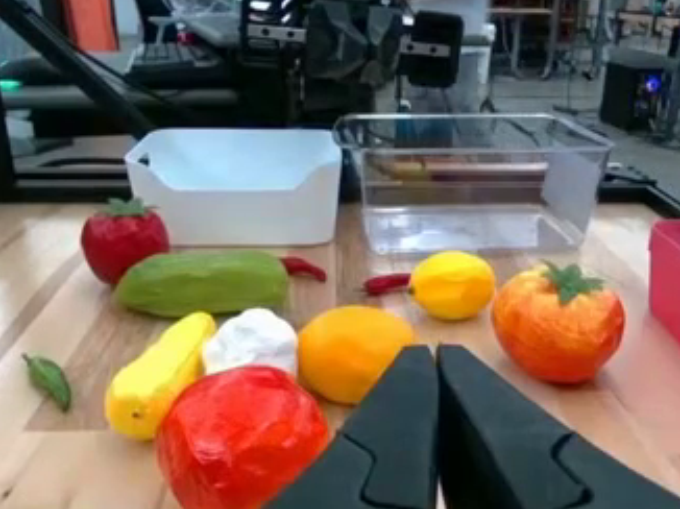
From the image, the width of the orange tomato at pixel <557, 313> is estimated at 7.4cm.
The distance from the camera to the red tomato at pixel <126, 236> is 50.6cm.
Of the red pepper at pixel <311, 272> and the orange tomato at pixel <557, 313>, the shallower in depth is the orange tomato.
